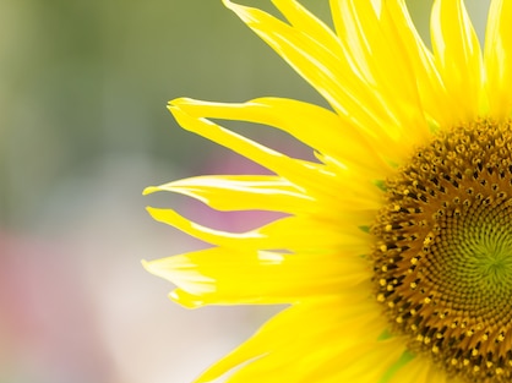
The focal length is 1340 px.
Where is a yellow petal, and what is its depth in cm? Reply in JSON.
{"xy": [255, 275], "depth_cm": 37.4}
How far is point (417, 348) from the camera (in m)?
0.391
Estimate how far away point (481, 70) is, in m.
0.365
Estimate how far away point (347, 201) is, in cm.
37.7
